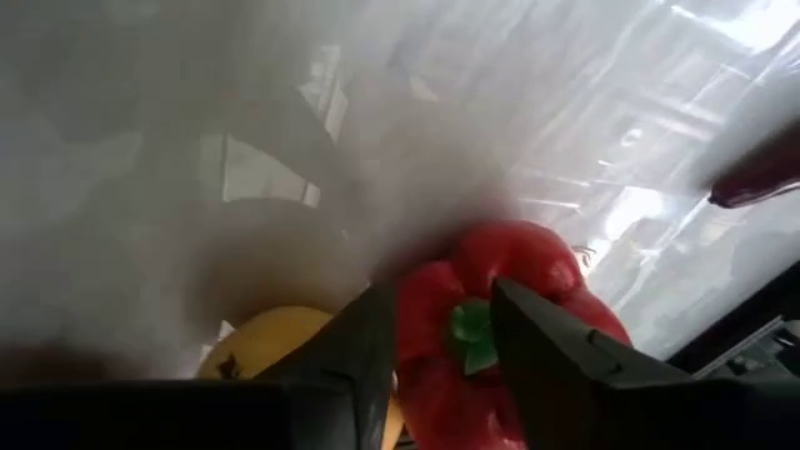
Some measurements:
- I'm trying to aim at the red pepper at [431, 356] — tell me the sideways and up/down shift. Tell me briefly.
- Correction is 0.3 cm to the left and 2.2 cm down.
- What's the left-right and up-down distance between where the gripper is pointing and the yellow fruit at [269, 344]? Tell me briefly.
- 4.8 cm to the left and 1.4 cm down.
